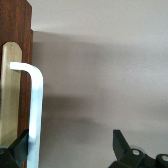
> Specify the displacement of the fingertips to the handle seen at (36, 112), resolved along the gripper's left-right, up-down and forward-back axes. (Unit: millimetres) A rough figure will do. Use a full sentence.
The move that takes the tool tip to the handle seen at (36, 112), in its own frame, is 33 mm to the left, 39 mm up and 31 mm back.
